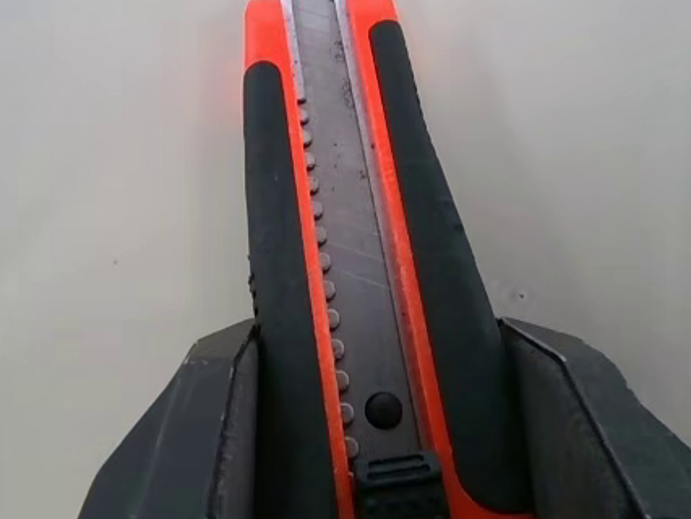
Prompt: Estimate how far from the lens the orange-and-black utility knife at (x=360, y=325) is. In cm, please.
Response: Approximately 9.0 cm.

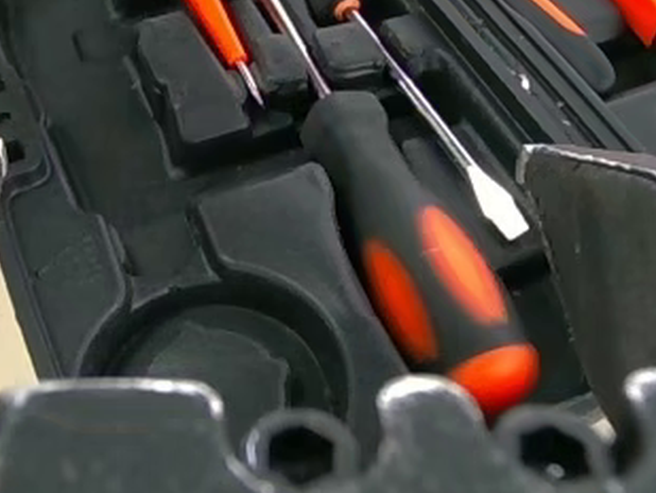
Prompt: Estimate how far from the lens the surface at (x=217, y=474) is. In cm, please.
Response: Approximately 4.7 cm.

